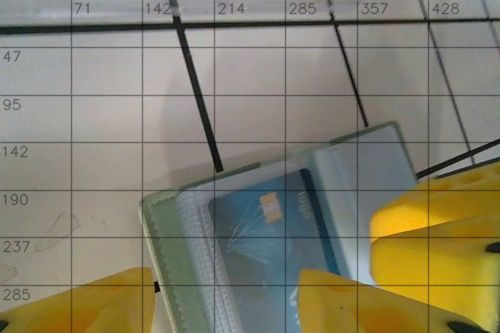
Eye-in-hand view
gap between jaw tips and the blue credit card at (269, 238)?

4.7 centimeters

